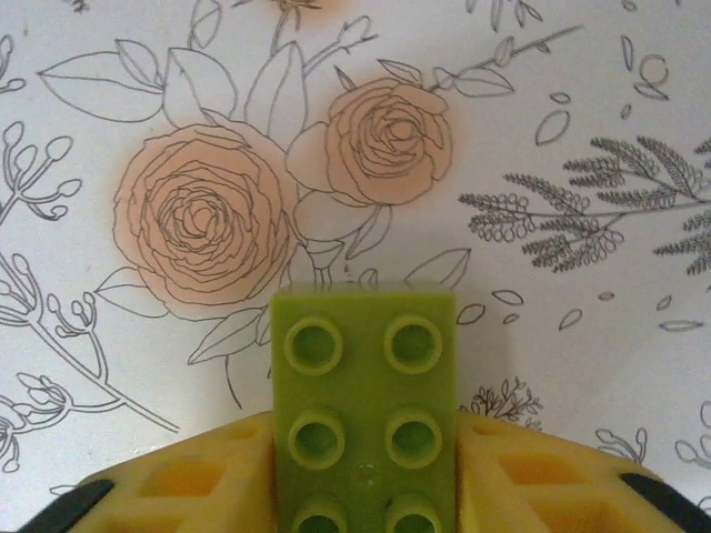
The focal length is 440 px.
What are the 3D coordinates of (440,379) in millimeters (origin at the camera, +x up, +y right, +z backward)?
(-19, 14, -74)

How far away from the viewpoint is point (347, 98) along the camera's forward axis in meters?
0.089

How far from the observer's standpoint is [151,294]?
92 mm

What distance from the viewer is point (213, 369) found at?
0.305 feet

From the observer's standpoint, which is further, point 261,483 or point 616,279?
point 616,279

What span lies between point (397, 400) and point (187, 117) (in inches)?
2.75

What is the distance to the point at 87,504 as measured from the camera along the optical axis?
0.058 meters

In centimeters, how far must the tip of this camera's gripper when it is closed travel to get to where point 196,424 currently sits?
3.7

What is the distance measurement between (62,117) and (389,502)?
99 mm

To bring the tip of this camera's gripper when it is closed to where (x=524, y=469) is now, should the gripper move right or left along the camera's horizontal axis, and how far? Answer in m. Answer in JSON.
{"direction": "right", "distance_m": 0.026}

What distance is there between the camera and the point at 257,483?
6.8 cm

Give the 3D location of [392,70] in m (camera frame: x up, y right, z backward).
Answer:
(0.040, 0.007, -0.088)

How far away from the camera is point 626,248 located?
0.090m

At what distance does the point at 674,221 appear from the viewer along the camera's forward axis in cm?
9.0

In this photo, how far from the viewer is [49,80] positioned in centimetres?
8.9

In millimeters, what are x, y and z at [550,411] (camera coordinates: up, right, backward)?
(-31, 41, -93)

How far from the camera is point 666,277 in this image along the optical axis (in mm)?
91

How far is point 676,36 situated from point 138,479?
0.417ft

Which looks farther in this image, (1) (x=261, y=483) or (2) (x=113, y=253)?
(2) (x=113, y=253)

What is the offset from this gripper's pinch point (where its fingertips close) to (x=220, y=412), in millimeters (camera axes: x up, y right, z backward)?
(4, -31, 0)

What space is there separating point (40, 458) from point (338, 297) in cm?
7.9

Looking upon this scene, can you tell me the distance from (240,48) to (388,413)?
7.7 cm

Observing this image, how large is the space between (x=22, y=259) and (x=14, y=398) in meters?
0.031

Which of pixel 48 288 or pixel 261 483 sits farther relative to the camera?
pixel 48 288
